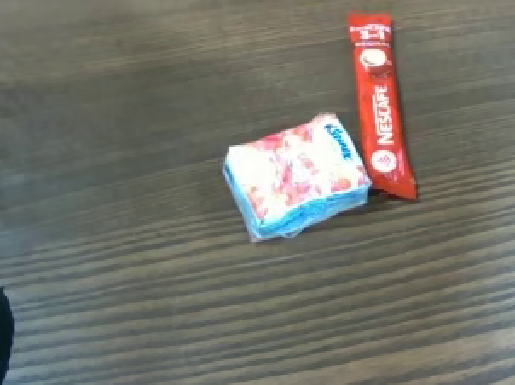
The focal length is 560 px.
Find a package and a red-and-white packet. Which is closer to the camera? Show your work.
Package: pixel (294, 174), depth ≈ 30.4 cm
Red-and-white packet: pixel (370, 24), depth ≈ 40.7 cm
Comparison: 30.4 < 40.7
Answer: package
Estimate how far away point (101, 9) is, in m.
0.413
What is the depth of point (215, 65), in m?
0.386
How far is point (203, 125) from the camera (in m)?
0.355
